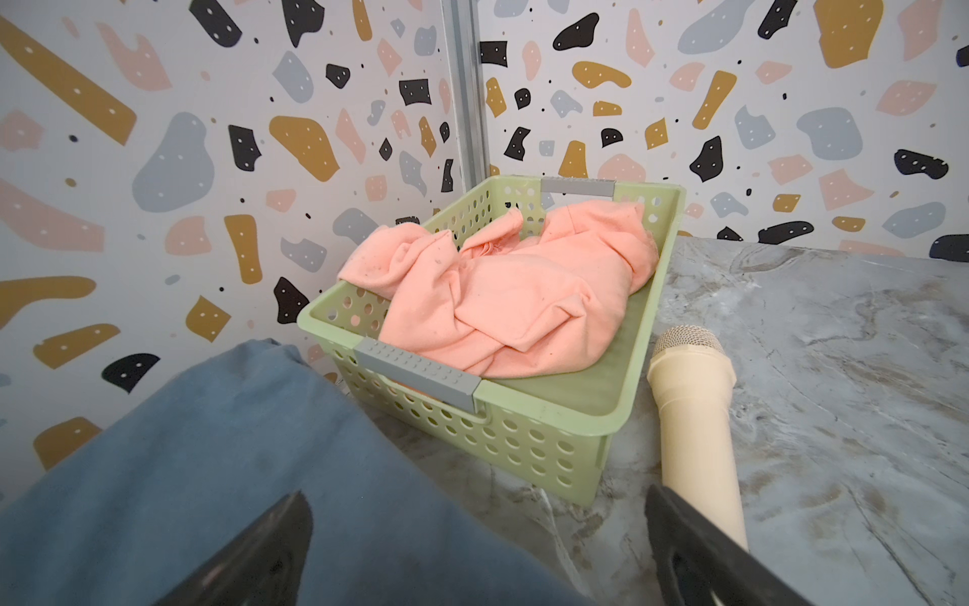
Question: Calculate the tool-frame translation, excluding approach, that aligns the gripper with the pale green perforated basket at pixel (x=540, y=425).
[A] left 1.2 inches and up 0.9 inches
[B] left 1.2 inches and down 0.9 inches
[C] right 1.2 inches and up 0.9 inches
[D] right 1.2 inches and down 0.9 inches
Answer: D

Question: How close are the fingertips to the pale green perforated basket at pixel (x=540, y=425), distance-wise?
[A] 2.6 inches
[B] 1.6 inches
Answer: A

